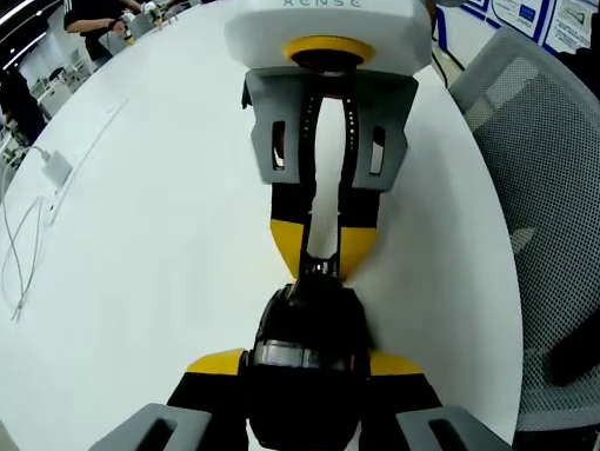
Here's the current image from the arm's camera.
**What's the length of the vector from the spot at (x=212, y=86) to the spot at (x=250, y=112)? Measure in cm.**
12.2 centimeters

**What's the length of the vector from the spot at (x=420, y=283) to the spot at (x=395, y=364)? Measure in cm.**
9.9 centimeters

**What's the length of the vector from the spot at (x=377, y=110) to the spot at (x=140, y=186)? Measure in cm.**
25.7 centimeters

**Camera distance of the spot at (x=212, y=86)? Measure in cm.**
33.1 centimeters

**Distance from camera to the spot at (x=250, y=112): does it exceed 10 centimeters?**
yes

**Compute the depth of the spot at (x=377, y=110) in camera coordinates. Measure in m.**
0.113 meters

